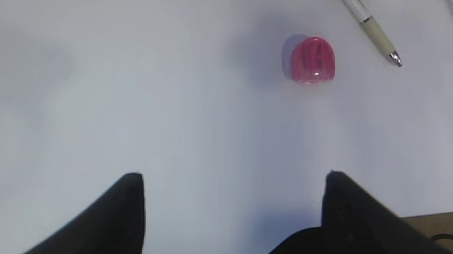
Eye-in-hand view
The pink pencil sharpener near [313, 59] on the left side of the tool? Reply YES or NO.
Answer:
NO
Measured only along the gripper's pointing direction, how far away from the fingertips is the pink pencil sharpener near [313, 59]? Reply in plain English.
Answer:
The fingertips would draw level with the pink pencil sharpener near [313, 59] after a forward move of 23.7 centimetres.
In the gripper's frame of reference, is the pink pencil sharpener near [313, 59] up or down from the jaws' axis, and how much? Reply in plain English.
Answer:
The up/down offset of the pink pencil sharpener near [313, 59] from the tool axis, in the gripper's frame, is 2.2 centimetres down.
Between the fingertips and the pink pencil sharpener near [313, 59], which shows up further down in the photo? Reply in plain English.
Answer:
The fingertips are further down in the photo.
